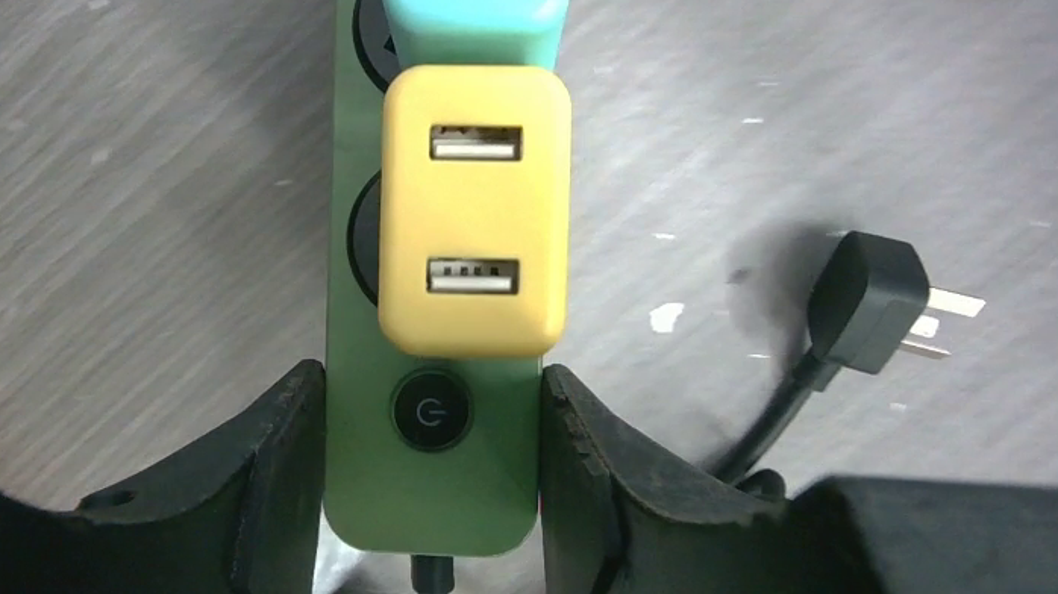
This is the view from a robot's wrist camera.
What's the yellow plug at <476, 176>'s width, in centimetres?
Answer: 2.4
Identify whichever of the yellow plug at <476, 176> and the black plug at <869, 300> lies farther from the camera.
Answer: black plug
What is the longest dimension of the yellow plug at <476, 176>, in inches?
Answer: 1.5
